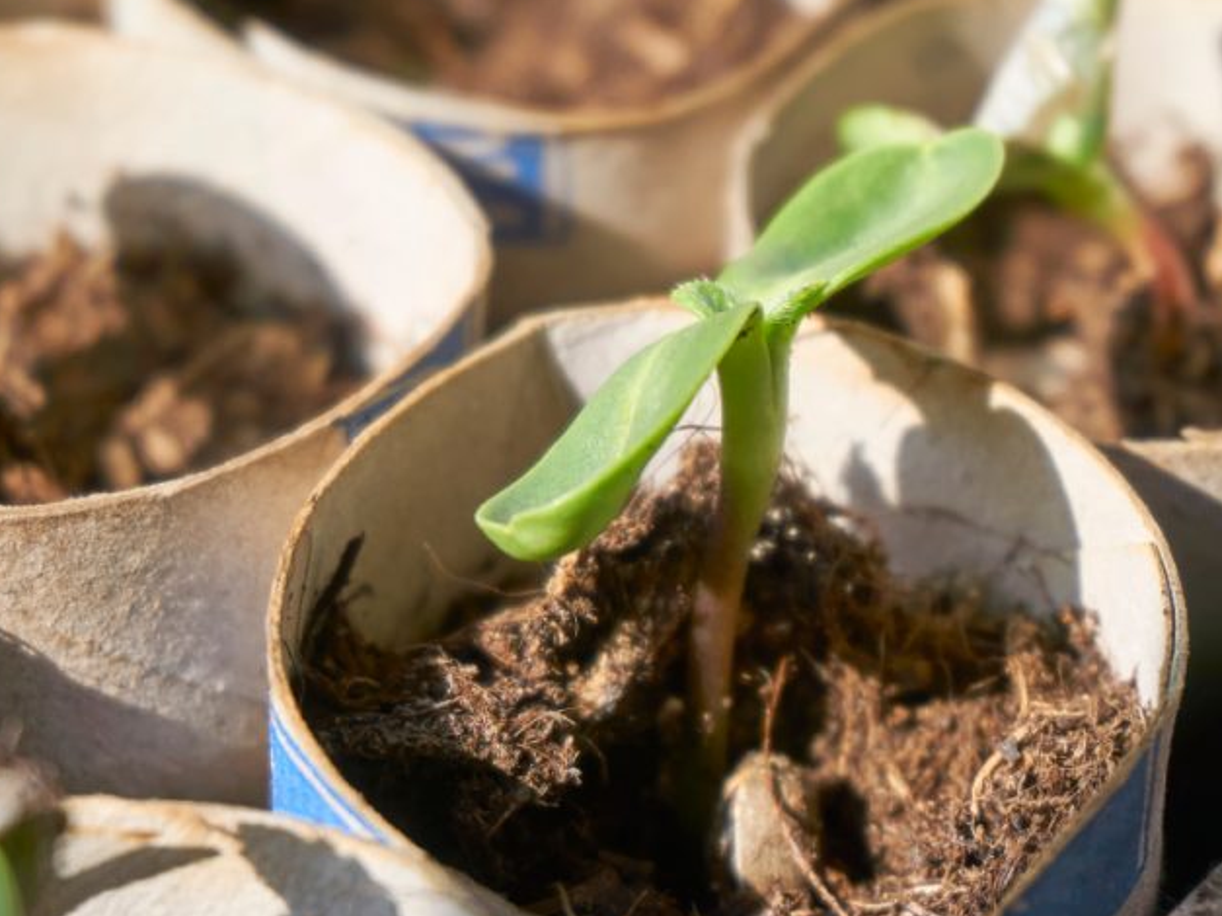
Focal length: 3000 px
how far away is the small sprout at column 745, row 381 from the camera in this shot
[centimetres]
13.1 cm
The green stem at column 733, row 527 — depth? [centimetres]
13.7 cm
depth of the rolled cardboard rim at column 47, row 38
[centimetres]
16.9 cm
